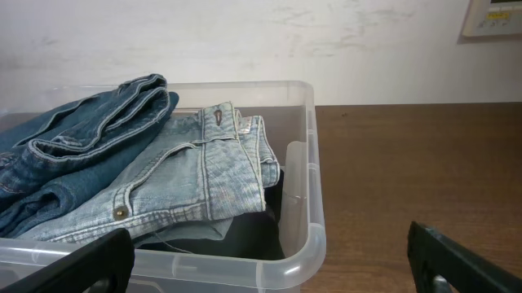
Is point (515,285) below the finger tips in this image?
Yes.
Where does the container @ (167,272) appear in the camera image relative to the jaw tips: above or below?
In the camera image, the container @ (167,272) is below the jaw tips.
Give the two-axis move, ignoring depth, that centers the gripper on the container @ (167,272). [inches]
The planar move that aligns the end effector with the container is 1.8in left and 1.5in down.
